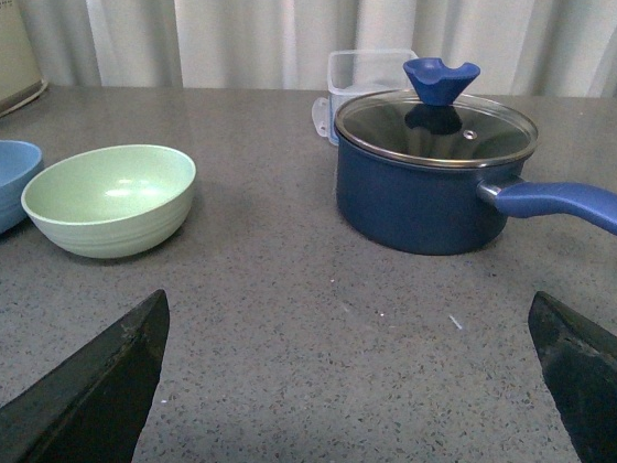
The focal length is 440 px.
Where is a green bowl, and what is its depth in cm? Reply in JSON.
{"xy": [109, 203], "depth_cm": 41.7}
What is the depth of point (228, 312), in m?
0.311
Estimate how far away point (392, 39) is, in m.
0.709
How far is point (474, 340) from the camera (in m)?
0.290
